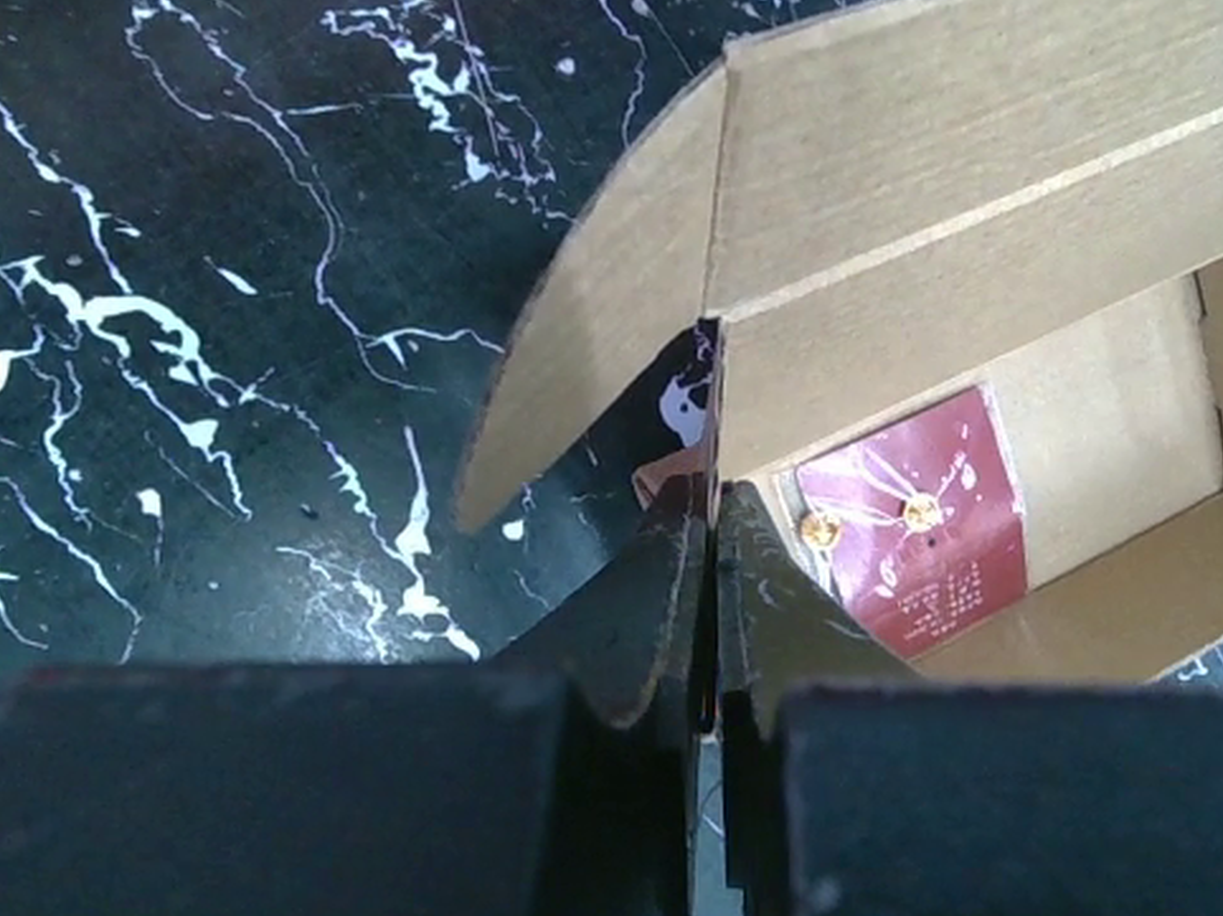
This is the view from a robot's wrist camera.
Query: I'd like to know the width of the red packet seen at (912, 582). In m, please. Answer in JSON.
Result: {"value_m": 0.061}
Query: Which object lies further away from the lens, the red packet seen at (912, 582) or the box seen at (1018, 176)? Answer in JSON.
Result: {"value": "red packet"}
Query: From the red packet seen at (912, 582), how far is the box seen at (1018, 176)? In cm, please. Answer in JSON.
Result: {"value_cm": 17.6}
